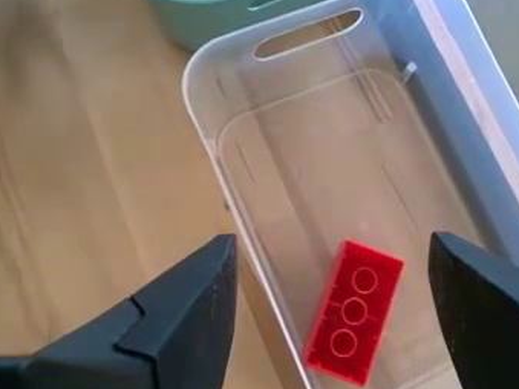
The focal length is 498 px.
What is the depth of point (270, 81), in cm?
29.8
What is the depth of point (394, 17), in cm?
30.5
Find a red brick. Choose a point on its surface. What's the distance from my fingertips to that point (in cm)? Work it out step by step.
Where the fingertips would meet: pixel (342, 253), depth: about 10.9 cm
Red brick: pixel (352, 311), depth: about 24.8 cm
Forward = object depth - fingertip depth = 24.8 - 10.9 = 13.9 cm
Right of the fingertips: about 1.9 cm
Down from the fingertips: about 5.3 cm
Distance = sqrt(forward^2 + right^2 + down^2) = sqrt(13.9^2 + 1.9^2 + 5.3^2) = 15.0 cm
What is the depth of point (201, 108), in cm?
28.8
